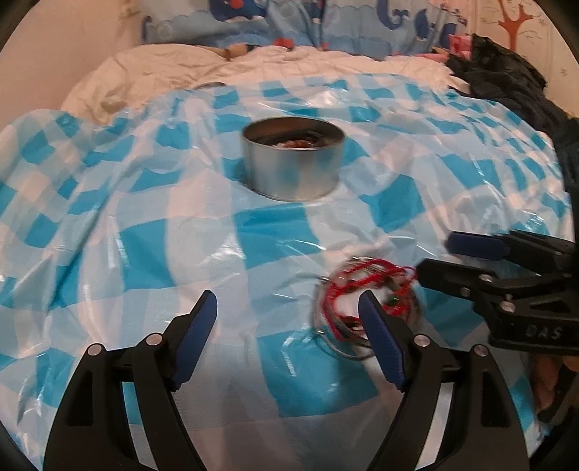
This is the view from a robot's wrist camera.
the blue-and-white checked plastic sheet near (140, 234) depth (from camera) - 6 in
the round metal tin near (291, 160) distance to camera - 7 in
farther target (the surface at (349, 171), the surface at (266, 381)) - The surface at (349, 171)
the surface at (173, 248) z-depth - 6 in
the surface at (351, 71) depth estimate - 21 in
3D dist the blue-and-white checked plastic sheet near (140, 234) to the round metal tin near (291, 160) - 5 in
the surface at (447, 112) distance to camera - 11 in
